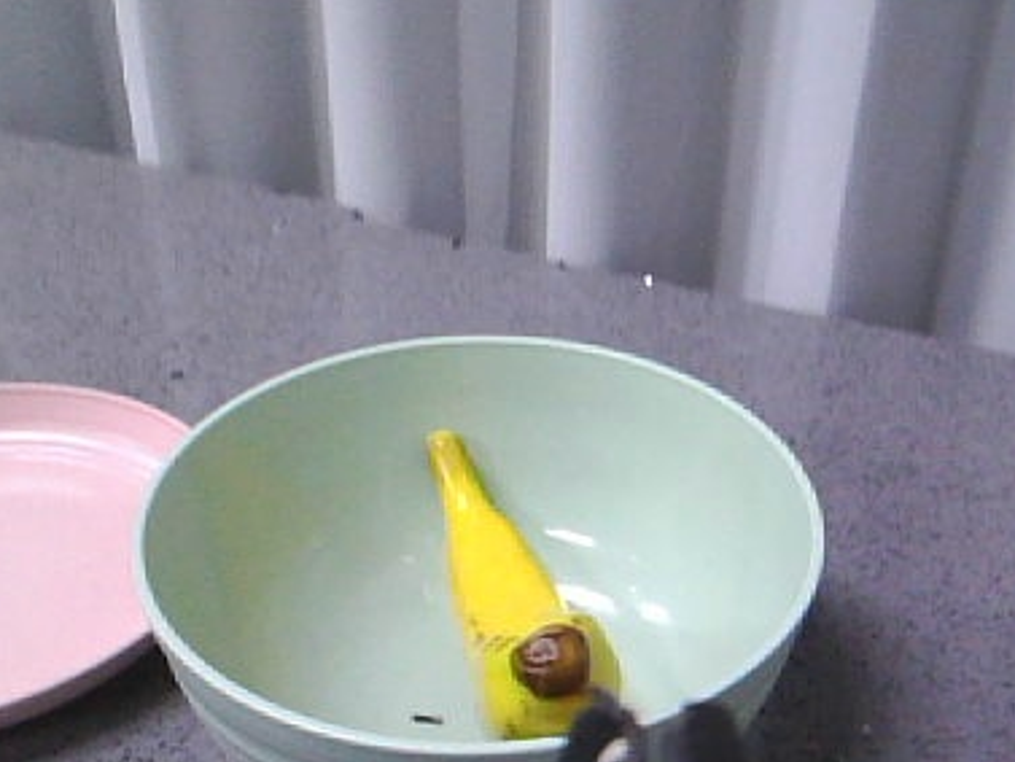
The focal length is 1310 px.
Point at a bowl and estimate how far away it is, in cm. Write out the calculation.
Position in the image: (292, 526)
Edge pixels: (201, 720), (753, 415)
Span in pixels = sqrt((753 - 201)**2 + (720 - 415)**2) = 631 px
Physical span ~ 19.3 cm
Distance = focal length * physical span / span in pixels = 1310 * 19.3 / 631 = 40.1 cm
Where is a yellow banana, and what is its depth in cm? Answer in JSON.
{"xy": [542, 652], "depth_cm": 30.2}
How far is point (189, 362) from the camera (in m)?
0.622
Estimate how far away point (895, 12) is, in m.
0.617
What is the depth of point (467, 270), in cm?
72.4
